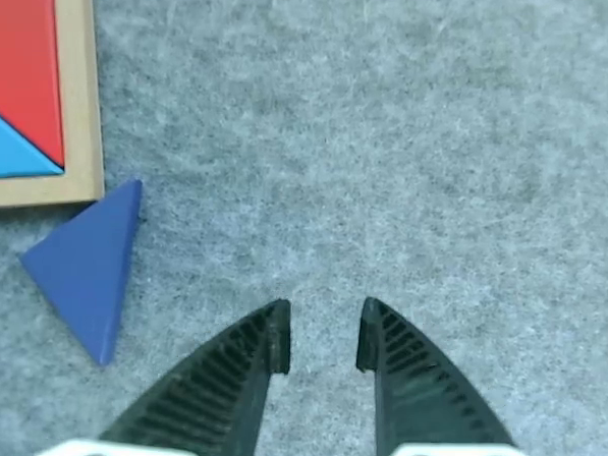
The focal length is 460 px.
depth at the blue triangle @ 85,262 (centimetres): 16
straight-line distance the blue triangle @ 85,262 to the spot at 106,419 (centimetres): 6
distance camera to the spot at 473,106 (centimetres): 17
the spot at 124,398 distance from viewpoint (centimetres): 16
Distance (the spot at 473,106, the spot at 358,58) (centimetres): 5
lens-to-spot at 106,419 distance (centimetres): 16
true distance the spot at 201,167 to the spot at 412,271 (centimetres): 9
